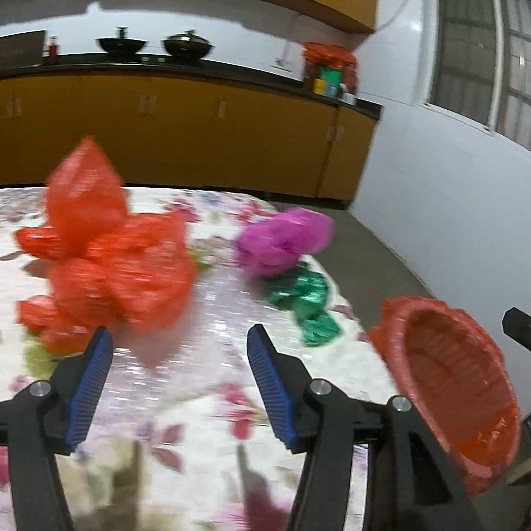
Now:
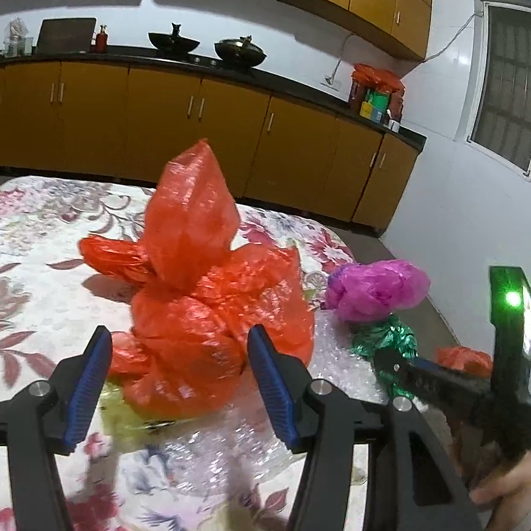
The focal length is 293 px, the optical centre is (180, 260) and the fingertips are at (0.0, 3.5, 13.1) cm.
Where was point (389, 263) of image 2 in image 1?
[288, 215]
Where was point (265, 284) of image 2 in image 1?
[146, 243]
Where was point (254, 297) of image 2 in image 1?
[138, 255]
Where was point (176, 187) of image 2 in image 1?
[64, 177]
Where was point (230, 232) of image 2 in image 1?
[113, 206]
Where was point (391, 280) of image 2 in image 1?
[289, 229]
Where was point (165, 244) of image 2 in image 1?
[61, 223]
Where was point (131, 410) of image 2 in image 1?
[45, 351]
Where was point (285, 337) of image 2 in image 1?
[162, 284]
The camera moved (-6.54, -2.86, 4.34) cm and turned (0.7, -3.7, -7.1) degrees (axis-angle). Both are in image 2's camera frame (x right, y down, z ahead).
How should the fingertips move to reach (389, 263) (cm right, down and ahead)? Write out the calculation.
Same point in image 1: (288, 215)
Lens distortion: too large to triangulate
Depth by eye ≈ 20.7 cm
Right of the camera ≈ 18.2 cm
Down from the camera ≈ 0.3 cm
From the fingertips = (right, down, depth) − fingertips = (18.2, 0.3, 20.7) − (0.0, 3.5, 13.1) = (18.2, -3.2, 7.6) cm
Is that point where the fingertips would close? no
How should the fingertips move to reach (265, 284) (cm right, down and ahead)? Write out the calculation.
Same point in image 1: (146, 243)
Lens distortion: small
Without the rotation = (146, 243) rotated by (-0.7, 3.7, 7.1) degrees = (167, 244)
Shift in x = 167 − 265 = -98 px
Pixels from centre = 167 − 180 = -13 px
Depth = (focal length × move right − pixels from centre × move ahead) ÷ shift = (293 × (-6.54) − (-13) × 4.34) ÷ (-98) = (-1916.22 − (-56.42)) ÷ (-98) = -1859.8 ÷ (-98) = 19.0 cm
Right of the camera = (x − centre x) × depth ÷ focal length = (265 − 180) × 19.0 ÷ 293 = 5.5 cm
Down from the camera = (y − centre y) × depth ÷ focal length = (284 − 260) × 19.0 ÷ 293 = 1.6 cm
From the fingertips = (right, down, depth) − fingertips = (5.5, 1.6, 19.0) − (0.0, 3.5, 13.1) = (5.5, -1.9, 5.9) cm
Is that point where the fingertips would close? no
